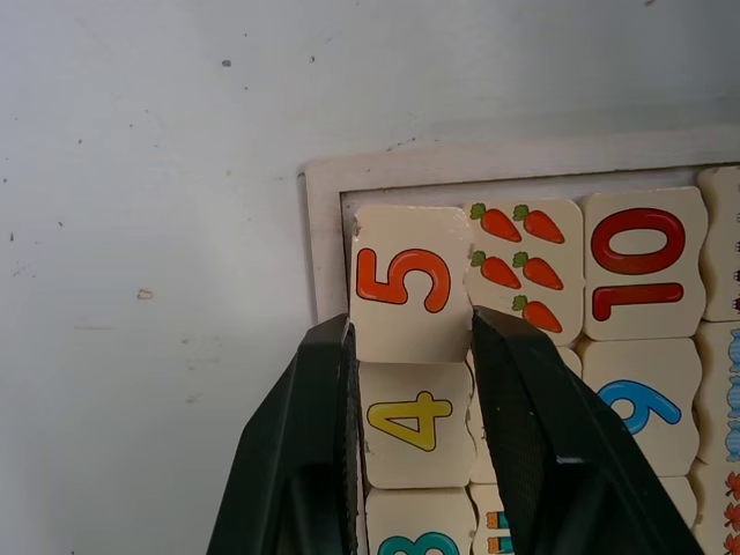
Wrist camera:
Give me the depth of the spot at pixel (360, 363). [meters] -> about 0.115 meters
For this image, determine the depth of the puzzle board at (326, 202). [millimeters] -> about 111 millimeters
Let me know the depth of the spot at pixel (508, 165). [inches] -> about 4.2 inches
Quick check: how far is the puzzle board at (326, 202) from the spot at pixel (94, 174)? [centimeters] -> about 6.0 centimeters
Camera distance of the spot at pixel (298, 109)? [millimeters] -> about 110 millimeters
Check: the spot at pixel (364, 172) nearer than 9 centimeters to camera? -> no
